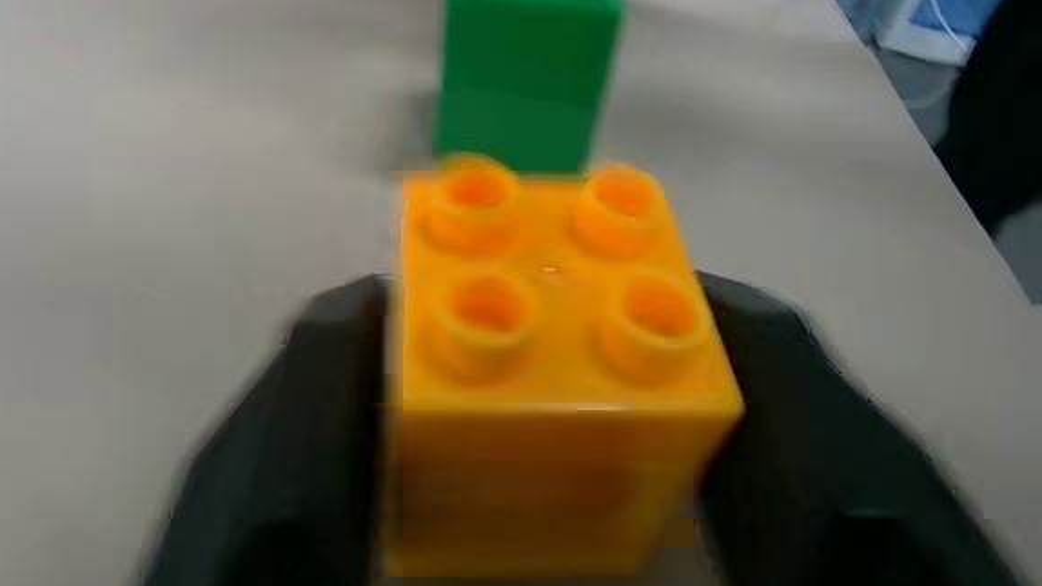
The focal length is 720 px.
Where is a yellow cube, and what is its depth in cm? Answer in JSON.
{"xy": [567, 401], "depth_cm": 6.8}
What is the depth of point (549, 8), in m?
0.121
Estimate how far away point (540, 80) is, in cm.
13.1
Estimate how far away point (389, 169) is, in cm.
13.7
